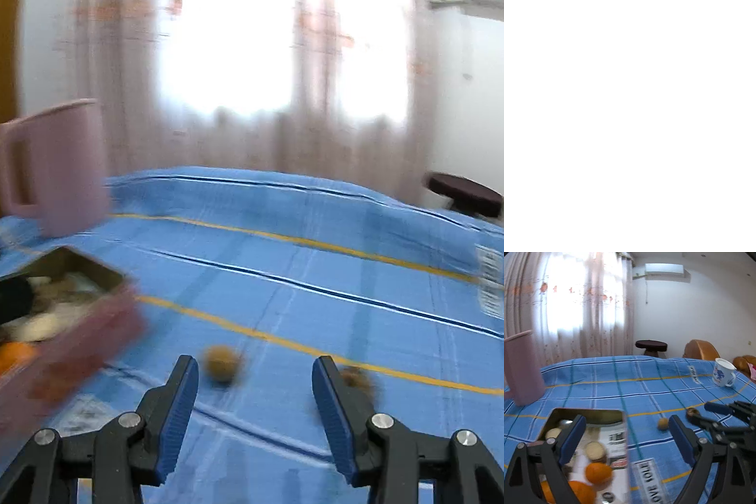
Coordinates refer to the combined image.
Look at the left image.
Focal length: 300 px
From the lens, the dark brown fruit at x=358, y=379 is about 16.8 cm away.
The width of the small round tan fruit at x=222, y=364 is 2.6 cm.
Measured point to point, the small round tan fruit at x=222, y=364 and the tray at x=80, y=339 are 10.0 cm apart.
